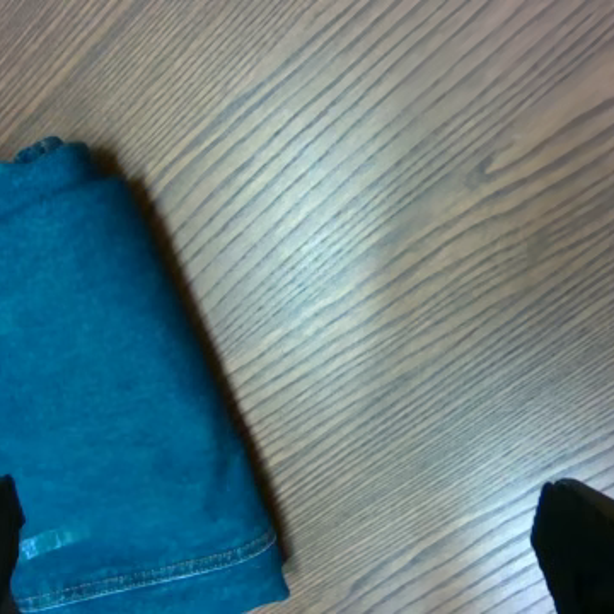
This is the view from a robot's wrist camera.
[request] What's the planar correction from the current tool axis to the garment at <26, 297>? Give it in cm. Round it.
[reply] 14 centimetres to the left / 5 centimetres down
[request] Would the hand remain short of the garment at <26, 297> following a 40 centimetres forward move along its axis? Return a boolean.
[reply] false
